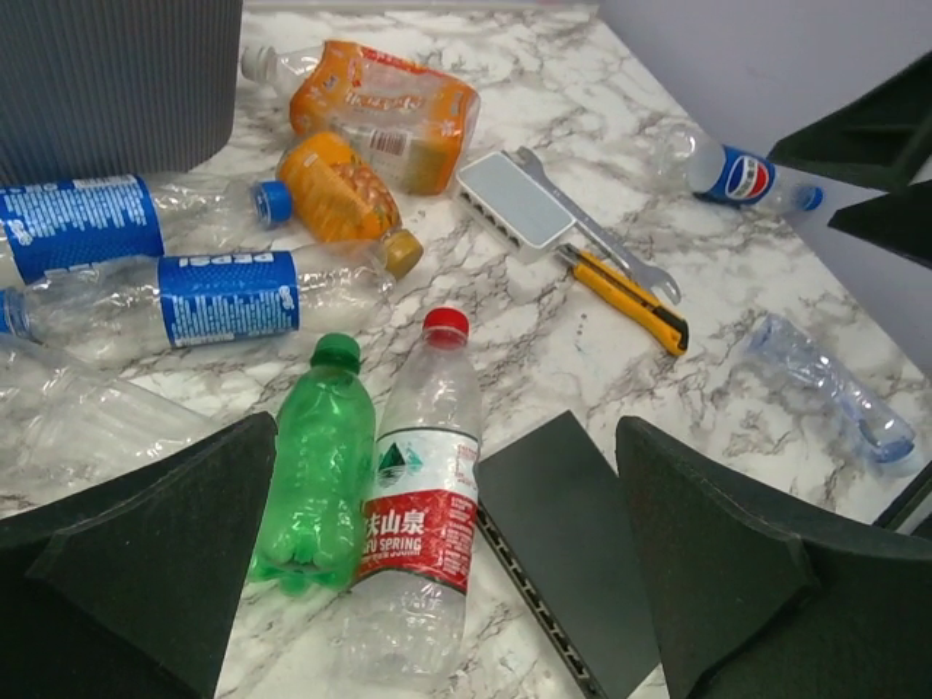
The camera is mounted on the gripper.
Taking horizontal pixel position as a number rising toward the right, does the red cap at [444, 316] score higher than the blue cap at [270, 195]? Yes
If a reach ended at the red cap at [444, 316] instead of the blue cap at [270, 195], which way must the arm go to fix it, left or right? Left
Sweeping sideways from the photo's centre, which direction gets you to the edge without ever passing the bottle at [312, 532], right or left? Right
Dragging both straight at the camera, does the blue cap at [270, 195] reach it before the bottle at [312, 532]? No
Which side of the frame, left or right, is free of the bottle at [312, 532]? Right
